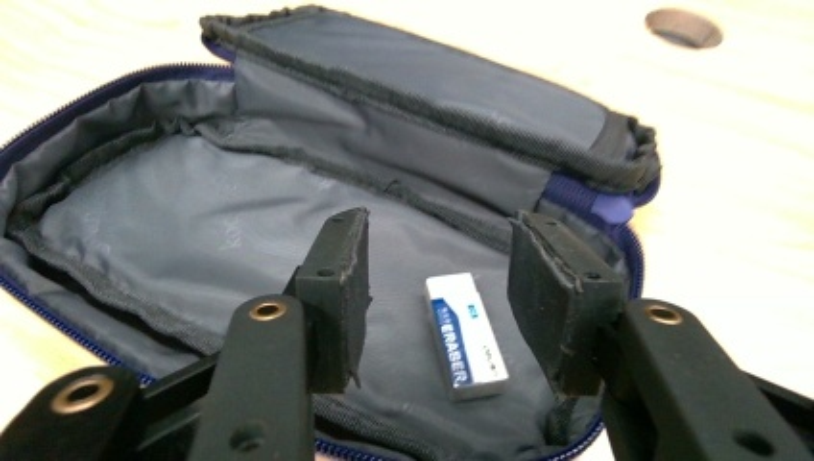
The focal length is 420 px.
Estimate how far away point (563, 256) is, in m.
0.081
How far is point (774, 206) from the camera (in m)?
0.196
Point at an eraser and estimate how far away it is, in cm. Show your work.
Pixel: (471, 356)
Opposite edges: (450, 276), (482, 397)
Apparent size = sqrt((482 - 450)^2 + (397 - 276)^2) = 125 px
Real size ≈ 4.2 cm
Distance = focal length * real size / apparent size = 420 * 4.2 / 125 = 14.1 cm
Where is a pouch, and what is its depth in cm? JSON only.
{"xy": [177, 183], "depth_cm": 18.5}
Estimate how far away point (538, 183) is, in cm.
15.3
